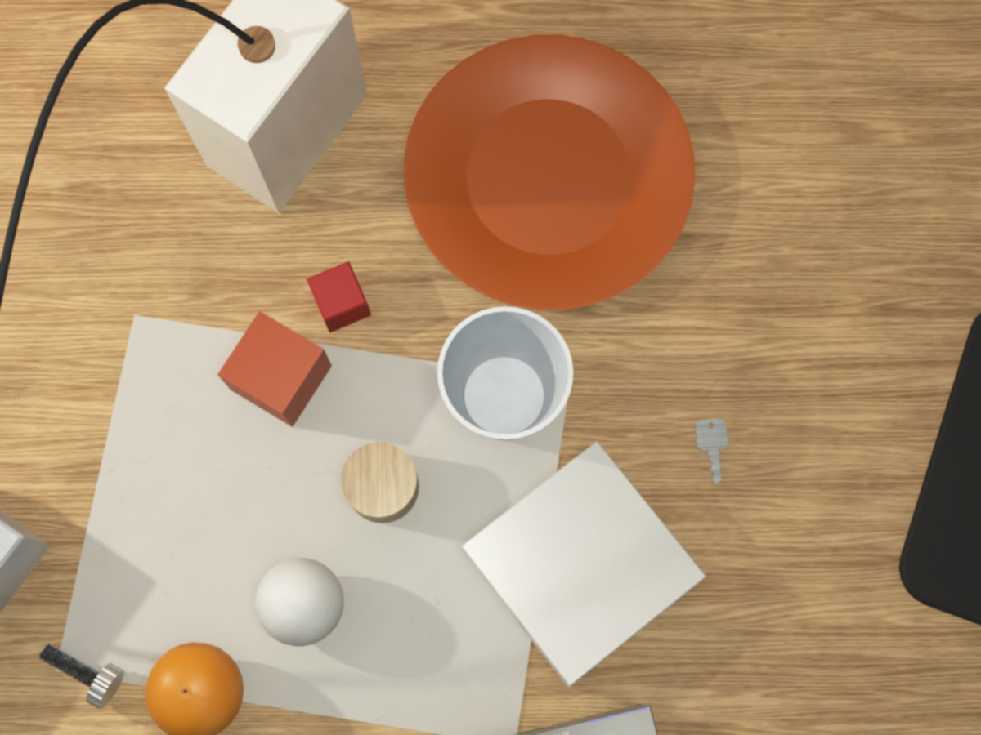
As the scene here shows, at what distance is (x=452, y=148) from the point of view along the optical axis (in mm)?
1021

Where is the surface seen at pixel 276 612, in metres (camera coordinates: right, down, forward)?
(-0.134, 0.154, 0.904)

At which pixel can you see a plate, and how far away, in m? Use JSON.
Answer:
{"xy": [548, 171], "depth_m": 1.022}

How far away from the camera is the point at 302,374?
3.085ft

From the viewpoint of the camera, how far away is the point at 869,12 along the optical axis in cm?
105.4

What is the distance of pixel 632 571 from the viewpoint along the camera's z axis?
3.051 feet

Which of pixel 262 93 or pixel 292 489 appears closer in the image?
pixel 262 93

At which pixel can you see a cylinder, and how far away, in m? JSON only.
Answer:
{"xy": [380, 482], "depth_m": 0.939}

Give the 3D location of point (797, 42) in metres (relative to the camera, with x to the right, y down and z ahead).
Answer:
(0.224, -0.238, 1.048)

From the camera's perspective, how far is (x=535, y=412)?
38.67 inches

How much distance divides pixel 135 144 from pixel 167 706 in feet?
1.31

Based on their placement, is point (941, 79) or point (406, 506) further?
point (941, 79)

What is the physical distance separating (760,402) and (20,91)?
1.884 ft

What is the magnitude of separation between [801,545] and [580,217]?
0.27 metres

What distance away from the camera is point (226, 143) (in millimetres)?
922

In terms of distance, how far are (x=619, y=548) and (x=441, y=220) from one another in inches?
10.22

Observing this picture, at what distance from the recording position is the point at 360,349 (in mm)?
998

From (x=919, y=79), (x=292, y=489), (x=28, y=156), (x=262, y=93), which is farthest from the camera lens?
(x=919, y=79)

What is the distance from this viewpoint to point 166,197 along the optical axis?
1022 millimetres
